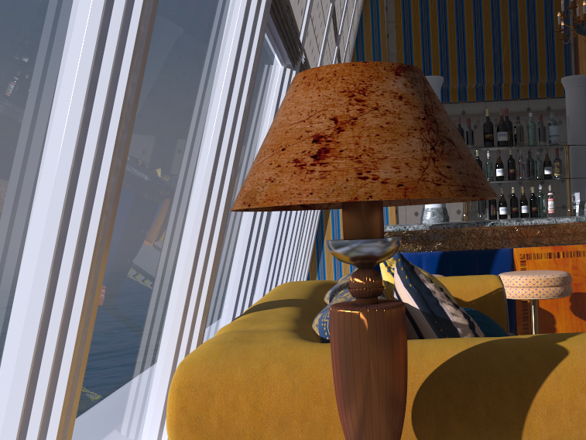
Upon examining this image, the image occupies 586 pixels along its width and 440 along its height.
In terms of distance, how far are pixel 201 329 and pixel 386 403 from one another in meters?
2.26

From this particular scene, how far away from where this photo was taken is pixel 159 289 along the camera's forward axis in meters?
20.3

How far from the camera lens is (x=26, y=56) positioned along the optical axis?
65.8ft

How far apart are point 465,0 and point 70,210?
32.2 ft

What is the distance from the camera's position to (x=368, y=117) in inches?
39.4

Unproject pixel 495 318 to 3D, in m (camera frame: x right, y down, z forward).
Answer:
(0.82, 0.40, 2.73)

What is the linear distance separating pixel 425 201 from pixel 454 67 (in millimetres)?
9628

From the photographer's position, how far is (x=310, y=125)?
1.02 m

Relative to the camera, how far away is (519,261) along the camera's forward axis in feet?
13.0

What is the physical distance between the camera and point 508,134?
5208mm

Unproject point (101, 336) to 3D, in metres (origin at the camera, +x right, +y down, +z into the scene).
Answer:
(-5.41, 3.30, 19.86)

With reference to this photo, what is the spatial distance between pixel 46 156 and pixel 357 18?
8.67 meters

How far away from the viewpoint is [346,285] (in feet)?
7.25

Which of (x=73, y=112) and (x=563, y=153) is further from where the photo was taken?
(x=563, y=153)

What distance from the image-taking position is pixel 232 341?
147 centimetres

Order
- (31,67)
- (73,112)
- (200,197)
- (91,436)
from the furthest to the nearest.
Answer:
(31,67), (200,197), (91,436), (73,112)

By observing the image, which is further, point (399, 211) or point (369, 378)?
point (399, 211)

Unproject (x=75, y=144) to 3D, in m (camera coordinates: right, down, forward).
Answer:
(-0.53, -0.18, 1.72)

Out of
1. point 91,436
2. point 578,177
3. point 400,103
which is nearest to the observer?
point 400,103

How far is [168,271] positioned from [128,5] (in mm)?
18970

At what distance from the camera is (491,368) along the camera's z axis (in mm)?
1288

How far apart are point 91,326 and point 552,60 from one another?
9.96m

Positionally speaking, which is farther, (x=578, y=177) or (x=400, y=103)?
(x=578, y=177)
